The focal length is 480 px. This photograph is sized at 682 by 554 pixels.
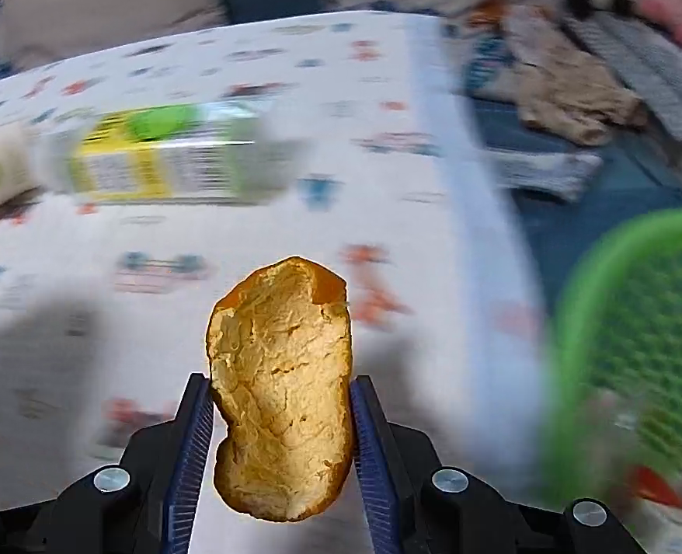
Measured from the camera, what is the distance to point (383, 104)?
33.2 centimetres

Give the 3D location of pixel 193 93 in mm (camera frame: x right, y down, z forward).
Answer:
(-122, -156, 371)

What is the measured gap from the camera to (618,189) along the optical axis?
2.357 feet

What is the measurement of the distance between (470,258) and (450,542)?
0.561 feet

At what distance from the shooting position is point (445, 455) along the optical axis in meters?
0.162

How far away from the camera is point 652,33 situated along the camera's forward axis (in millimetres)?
773

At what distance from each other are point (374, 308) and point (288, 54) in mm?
305

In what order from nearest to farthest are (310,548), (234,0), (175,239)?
(310,548) → (175,239) → (234,0)

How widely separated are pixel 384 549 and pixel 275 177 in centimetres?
23.4

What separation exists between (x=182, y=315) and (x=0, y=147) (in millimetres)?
188

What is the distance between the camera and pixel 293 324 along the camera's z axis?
0.120 metres

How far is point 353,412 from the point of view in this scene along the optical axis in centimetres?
11.0

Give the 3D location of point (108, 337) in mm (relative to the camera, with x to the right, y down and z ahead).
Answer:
(-108, 29, 203)

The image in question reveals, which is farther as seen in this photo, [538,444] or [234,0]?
[234,0]

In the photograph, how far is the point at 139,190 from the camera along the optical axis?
25.7 centimetres

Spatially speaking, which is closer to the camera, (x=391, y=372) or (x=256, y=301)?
(x=256, y=301)

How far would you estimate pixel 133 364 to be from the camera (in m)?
0.194

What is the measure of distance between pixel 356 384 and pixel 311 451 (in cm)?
2.1

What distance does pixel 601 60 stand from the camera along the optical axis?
33.22 inches

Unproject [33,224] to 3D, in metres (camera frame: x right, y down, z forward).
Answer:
(-0.200, -0.035, 0.266)

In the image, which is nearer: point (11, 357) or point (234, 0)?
point (11, 357)

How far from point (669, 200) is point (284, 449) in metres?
0.857

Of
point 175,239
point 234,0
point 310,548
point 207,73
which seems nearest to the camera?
point 310,548
